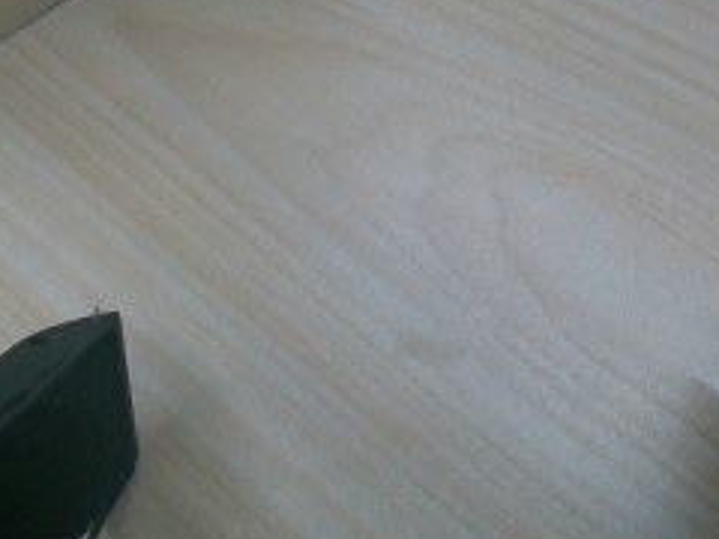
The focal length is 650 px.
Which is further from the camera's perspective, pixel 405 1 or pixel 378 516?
pixel 405 1

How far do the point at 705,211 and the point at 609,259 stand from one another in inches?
0.88

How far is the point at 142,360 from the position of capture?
0.368ft

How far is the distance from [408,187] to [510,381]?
0.043m

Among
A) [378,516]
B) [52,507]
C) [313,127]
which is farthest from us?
[313,127]

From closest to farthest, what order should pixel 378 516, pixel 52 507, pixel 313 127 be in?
pixel 52 507 → pixel 378 516 → pixel 313 127

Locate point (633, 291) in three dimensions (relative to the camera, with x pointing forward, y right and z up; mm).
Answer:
(114, 49, -4)

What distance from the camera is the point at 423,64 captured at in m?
0.142

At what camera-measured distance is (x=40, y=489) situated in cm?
6.5

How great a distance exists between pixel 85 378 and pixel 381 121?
8.3 cm

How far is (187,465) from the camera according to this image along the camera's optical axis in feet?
0.338

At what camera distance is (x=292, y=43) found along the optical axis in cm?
14.6

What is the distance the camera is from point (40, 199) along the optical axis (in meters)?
0.129

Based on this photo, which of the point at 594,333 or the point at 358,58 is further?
the point at 358,58

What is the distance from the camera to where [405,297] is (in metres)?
0.115

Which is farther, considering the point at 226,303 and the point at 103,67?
the point at 103,67

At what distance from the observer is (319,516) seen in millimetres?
98

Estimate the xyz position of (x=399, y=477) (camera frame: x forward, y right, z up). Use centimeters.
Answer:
(10.0, 0.6, -3.2)

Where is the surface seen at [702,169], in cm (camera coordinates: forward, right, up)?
(12.6, 6.8, 2.0)

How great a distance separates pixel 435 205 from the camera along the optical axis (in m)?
0.125

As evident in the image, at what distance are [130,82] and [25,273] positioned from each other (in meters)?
0.048

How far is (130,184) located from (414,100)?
2.36 inches

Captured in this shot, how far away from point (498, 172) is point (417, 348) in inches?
1.60
